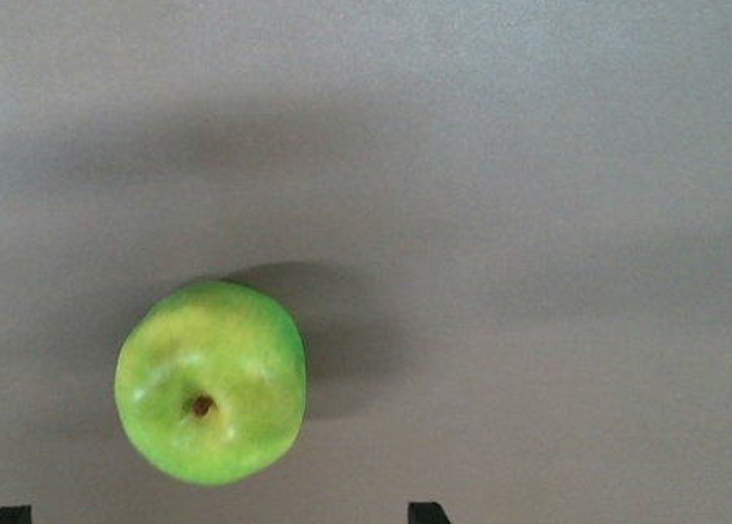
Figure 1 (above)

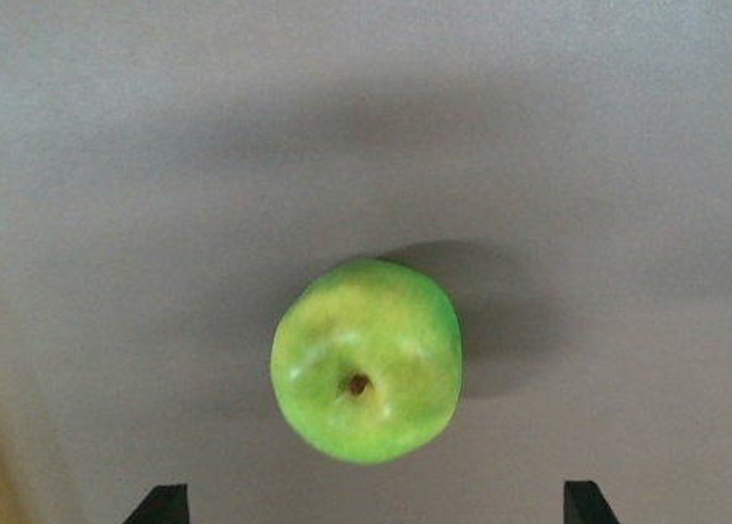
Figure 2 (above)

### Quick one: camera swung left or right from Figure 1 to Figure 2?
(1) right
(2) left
2

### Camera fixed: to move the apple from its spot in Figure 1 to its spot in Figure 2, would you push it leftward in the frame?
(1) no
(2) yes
1

